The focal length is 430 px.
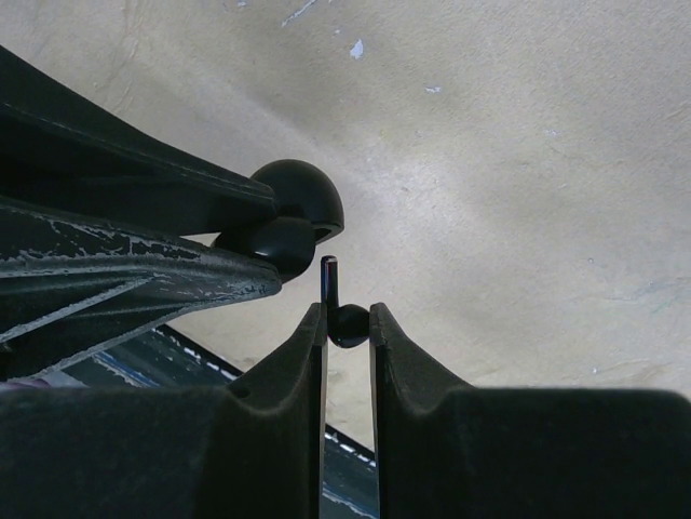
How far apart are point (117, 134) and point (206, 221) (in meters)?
0.031

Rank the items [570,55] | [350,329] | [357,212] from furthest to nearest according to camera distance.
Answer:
1. [357,212]
2. [570,55]
3. [350,329]

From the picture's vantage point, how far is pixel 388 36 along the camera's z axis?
0.176m

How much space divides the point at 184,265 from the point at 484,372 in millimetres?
222

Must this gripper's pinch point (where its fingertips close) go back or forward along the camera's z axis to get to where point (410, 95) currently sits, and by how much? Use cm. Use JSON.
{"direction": "forward", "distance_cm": 3.8}

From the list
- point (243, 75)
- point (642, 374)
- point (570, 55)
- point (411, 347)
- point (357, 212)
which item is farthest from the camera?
point (642, 374)

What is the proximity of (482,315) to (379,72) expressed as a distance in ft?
0.472

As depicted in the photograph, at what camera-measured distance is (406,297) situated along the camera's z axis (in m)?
0.251

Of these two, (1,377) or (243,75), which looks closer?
(1,377)

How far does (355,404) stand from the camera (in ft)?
1.035

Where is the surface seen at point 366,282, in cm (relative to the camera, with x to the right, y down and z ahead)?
(0.8, 1.0, 25.0)

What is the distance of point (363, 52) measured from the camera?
0.596 feet

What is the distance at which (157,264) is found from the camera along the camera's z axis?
0.096 metres

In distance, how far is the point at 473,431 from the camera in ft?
0.108

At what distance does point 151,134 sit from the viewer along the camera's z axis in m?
0.223

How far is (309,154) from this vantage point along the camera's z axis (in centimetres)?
21.2

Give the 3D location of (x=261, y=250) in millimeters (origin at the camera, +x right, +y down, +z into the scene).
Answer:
(-26, -4, 119)

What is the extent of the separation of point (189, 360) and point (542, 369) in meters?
0.247

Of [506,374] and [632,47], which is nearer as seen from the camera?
[632,47]

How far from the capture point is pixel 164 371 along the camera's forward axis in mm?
329

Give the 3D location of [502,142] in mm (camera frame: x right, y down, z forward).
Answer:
(68, -56, 191)

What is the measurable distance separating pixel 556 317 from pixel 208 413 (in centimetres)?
24.1

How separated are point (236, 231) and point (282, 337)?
0.179 meters

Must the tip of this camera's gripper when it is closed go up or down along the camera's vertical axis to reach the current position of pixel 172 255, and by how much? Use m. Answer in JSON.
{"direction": "up", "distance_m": 0.018}

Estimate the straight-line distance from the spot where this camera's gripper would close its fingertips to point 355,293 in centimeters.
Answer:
10.7

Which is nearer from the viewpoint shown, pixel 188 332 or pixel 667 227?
pixel 667 227

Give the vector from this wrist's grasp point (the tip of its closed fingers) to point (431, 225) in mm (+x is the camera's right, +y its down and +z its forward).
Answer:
(42, -37, 72)
